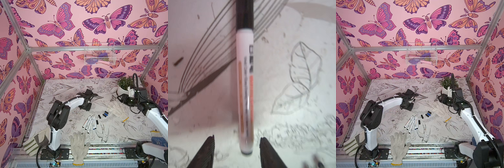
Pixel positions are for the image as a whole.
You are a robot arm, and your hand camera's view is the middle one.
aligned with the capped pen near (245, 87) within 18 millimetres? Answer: No
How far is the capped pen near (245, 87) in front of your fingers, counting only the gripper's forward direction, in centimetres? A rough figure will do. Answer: Approx. 2 centimetres
